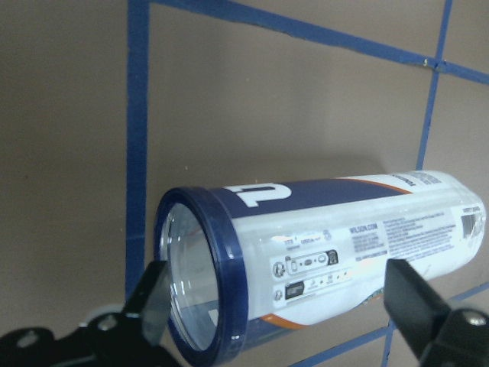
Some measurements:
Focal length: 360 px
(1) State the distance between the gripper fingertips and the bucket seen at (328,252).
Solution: About 24 mm
